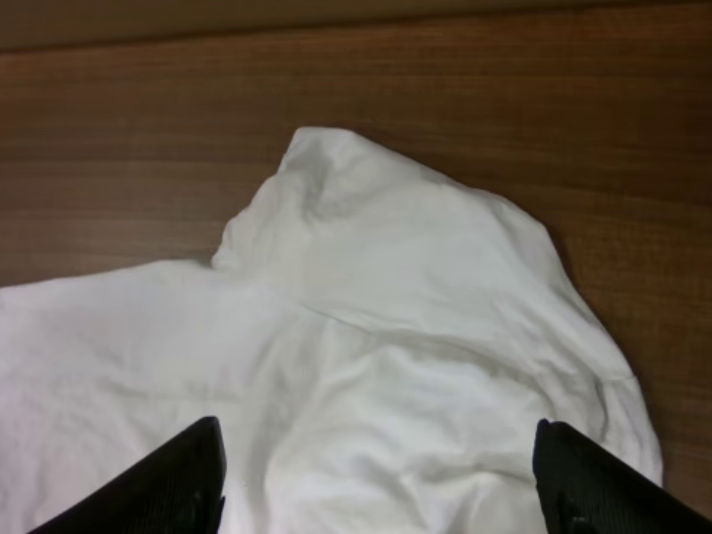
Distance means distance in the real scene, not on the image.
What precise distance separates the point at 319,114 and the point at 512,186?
0.13 m

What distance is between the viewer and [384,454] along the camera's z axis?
0.26 meters

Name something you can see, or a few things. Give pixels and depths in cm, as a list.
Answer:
- rumpled sleeve (410, 327): 26.9 cm

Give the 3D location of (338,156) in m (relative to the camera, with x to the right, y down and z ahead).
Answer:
(-0.009, -0.065, 0.283)

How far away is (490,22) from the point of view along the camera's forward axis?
292 mm

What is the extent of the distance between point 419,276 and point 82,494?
0.823ft

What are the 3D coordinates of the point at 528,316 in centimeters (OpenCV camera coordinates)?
(9.1, 2.6, 24.7)

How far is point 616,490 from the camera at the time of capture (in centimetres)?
6.3

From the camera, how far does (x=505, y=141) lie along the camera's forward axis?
275 millimetres

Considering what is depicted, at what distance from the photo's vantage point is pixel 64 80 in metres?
0.39

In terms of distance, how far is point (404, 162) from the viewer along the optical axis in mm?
271

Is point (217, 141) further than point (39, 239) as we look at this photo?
No

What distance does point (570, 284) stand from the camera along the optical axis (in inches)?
9.60

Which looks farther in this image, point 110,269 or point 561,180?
point 110,269

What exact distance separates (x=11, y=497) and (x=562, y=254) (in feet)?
1.24

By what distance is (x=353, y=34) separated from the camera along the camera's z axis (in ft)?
1.05

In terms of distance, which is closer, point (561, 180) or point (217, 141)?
point (561, 180)

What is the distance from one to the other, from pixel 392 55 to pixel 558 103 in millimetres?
109
